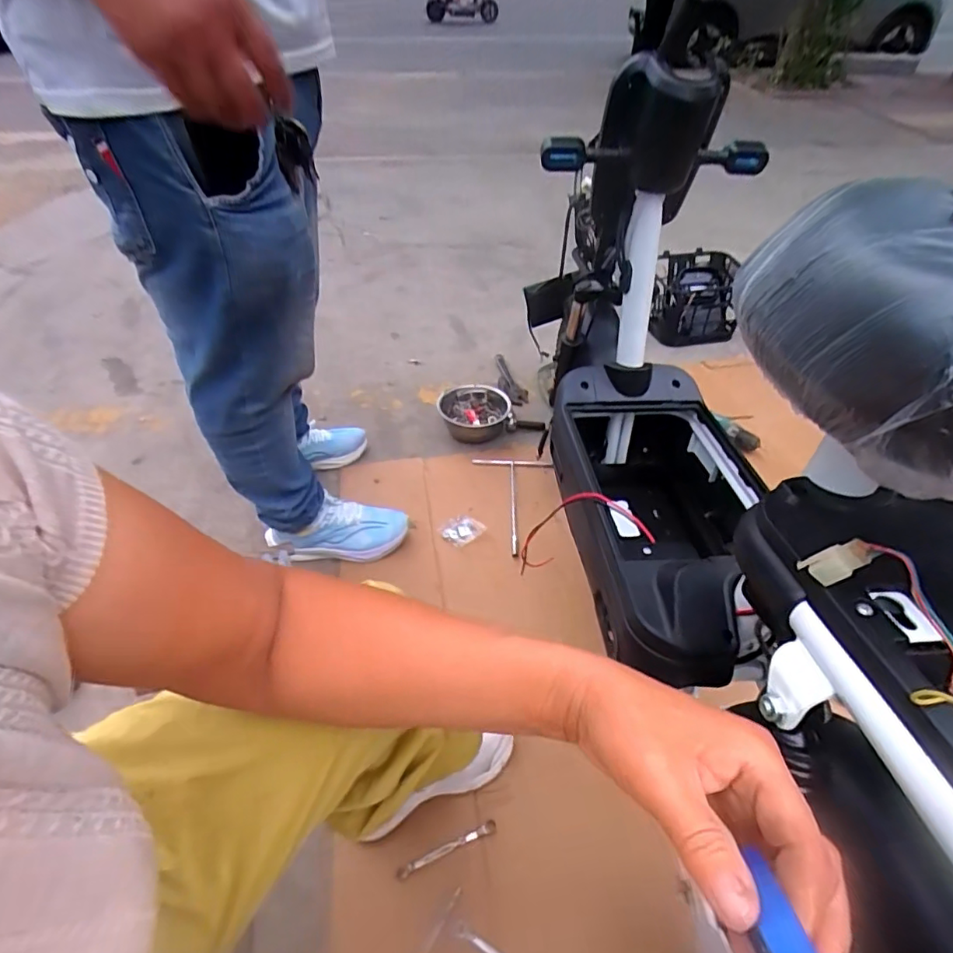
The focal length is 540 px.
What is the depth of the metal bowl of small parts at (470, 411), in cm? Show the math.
Edge pixels: (437, 409), (512, 409)
Real size across the view ≈ 19.6 cm
Size in the image = 512 - 437 = 75 px
Depth = focal length * real size / size in the image = 540 * 19.6 / 75 = 141.1 cm
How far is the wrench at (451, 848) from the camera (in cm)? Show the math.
Edge pixels: (395, 875), (496, 824)
Real size across the view ≈ 15.1 cm
Size in the image = sqrt((496 - 395)^2 + (875 - 824)^2) = 113 px
Depth = focal length * real size / size in the image = 540 * 15.1 / 113 = 72.2 cm
